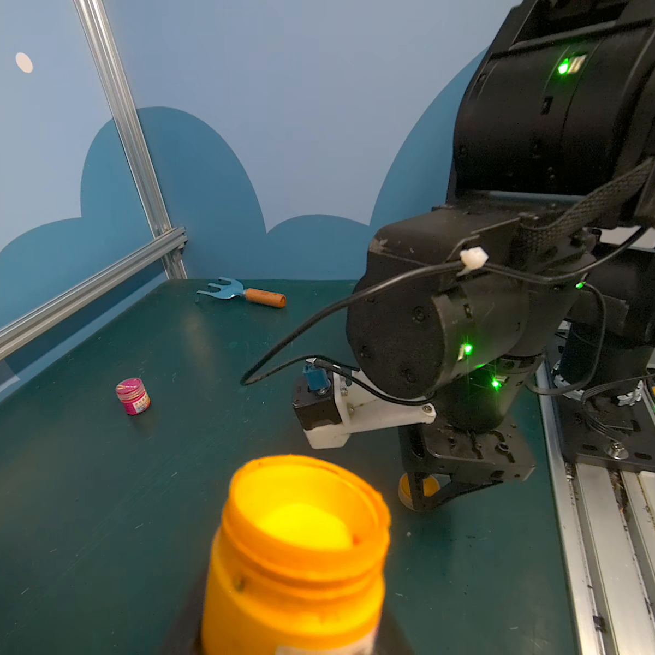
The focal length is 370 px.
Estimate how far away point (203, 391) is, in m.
0.478
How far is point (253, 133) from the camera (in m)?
0.635
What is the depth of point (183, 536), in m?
0.319
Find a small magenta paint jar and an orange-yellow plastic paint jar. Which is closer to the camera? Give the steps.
Small magenta paint jar: at (133, 394), depth ≈ 45.3 cm
Orange-yellow plastic paint jar: at (297, 588), depth ≈ 5.6 cm
Comparison: 5.6 < 45.3
Answer: orange-yellow plastic paint jar
